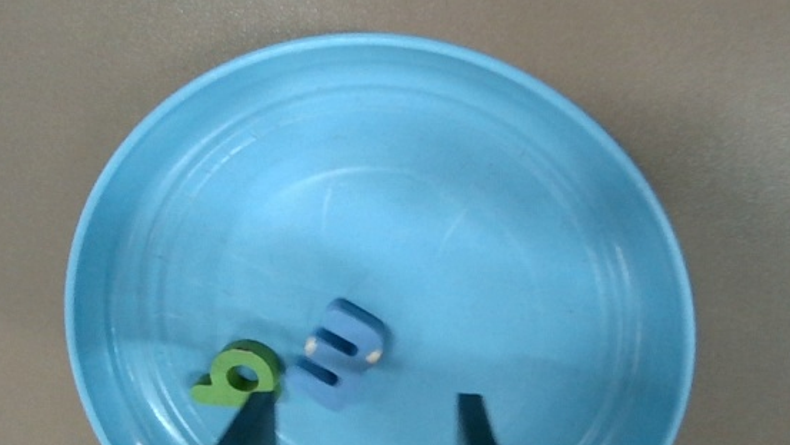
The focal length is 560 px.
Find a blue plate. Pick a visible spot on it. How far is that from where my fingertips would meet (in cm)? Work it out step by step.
Where the fingertips would meet: pixel (364, 441), depth: about 16.4 cm
Blue plate: pixel (509, 241), depth: about 18.6 cm
Forward = object depth - fingertip depth = 18.6 - 16.4 = 2.2 cm
Right of the fingertips: about 4.7 cm
Down from the fingertips: about -5.9 cm
Straight-line distance = sqrt(forward^2 + right^2 + down^2) = sqrt(2.2^2 + 4.7^2 + (-5.9)^2) = 7.9 cm
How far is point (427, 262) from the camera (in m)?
0.191
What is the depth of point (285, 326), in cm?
20.0
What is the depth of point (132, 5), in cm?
17.9
